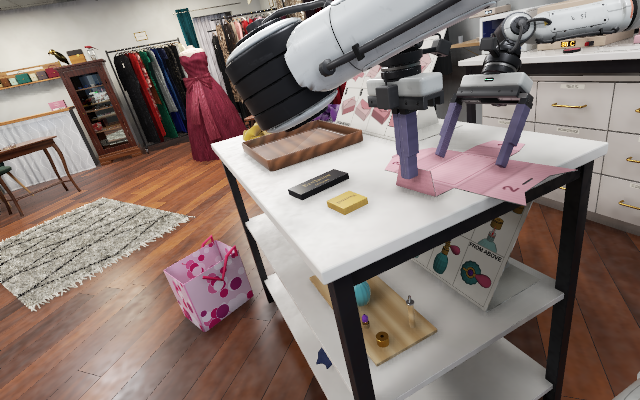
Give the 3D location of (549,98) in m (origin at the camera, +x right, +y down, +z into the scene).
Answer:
(1.175, -0.520, 1.762)

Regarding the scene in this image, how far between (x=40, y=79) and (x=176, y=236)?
4.968 meters

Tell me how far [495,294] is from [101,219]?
3530 mm

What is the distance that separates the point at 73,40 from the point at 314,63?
718.5 centimetres

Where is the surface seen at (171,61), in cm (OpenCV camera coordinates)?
(-246.3, -229.7, 570.6)

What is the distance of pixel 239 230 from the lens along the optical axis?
2549mm

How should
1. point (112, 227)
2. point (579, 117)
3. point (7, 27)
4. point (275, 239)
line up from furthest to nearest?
point (7, 27), point (112, 227), point (579, 117), point (275, 239)

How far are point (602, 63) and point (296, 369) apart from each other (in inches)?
71.63

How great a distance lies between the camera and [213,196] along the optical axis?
3322 millimetres

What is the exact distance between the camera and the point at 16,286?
2405 millimetres

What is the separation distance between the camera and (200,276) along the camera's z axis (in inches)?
61.90

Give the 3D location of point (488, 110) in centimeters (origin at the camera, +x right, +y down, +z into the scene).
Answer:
(103.8, -55.1, 212.0)

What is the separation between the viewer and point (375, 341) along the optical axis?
80.3cm

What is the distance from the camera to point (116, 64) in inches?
220.47

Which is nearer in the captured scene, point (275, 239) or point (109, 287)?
point (275, 239)

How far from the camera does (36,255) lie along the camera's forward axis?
9.311 ft

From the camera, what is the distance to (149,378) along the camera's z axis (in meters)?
1.454

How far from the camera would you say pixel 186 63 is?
169.28 inches

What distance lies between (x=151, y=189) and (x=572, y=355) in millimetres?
3980

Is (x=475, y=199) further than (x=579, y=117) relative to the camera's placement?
No

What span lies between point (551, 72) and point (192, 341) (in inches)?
84.84

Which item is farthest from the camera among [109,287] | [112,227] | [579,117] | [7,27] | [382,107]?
[7,27]

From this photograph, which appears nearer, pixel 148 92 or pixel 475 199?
pixel 475 199
